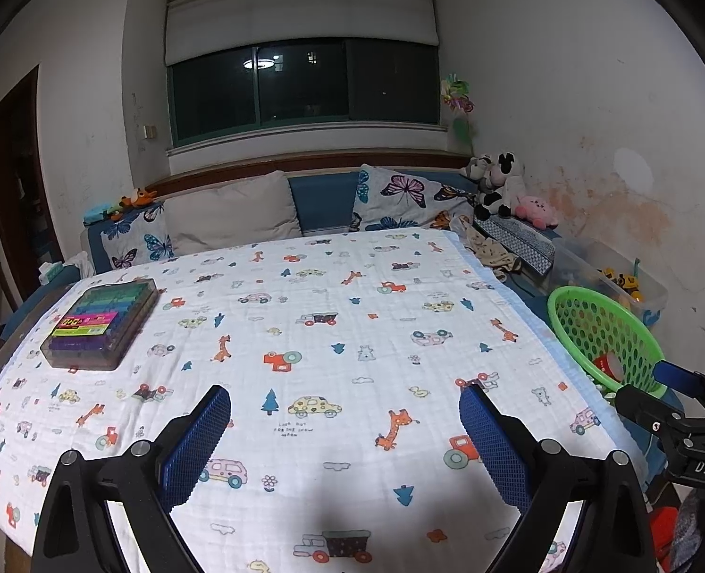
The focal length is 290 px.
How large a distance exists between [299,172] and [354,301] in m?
1.279

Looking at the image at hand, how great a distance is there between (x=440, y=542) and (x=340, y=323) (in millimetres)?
289

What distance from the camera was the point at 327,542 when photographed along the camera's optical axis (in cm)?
15.0

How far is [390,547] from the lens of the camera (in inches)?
5.73

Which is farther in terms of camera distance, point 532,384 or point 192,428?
point 532,384

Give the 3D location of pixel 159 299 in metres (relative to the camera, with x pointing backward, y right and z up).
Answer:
(-0.458, -0.360, -0.018)

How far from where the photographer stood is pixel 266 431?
0.241 metres

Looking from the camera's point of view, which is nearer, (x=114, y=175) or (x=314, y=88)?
(x=114, y=175)

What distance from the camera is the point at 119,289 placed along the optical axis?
417 millimetres

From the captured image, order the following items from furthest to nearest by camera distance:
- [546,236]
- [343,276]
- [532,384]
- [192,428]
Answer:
1. [546,236]
2. [343,276]
3. [532,384]
4. [192,428]

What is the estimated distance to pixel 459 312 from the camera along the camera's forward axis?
400 millimetres

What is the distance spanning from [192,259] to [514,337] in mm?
660

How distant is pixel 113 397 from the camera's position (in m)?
0.257

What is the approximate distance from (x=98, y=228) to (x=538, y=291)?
215.3cm

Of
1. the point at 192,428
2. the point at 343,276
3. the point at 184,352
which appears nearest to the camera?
the point at 192,428

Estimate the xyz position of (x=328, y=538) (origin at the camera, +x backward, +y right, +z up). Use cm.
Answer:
(-15.3, -1.6, -18.4)

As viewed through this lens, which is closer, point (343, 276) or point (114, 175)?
point (343, 276)

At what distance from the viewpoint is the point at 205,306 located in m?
0.433

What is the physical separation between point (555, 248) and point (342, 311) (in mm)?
848

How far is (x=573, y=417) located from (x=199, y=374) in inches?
17.12

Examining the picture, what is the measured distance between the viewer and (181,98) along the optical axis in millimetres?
1580

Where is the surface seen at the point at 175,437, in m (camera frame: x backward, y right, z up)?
(-0.067, -0.053, -0.044)

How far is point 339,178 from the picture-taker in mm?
1317
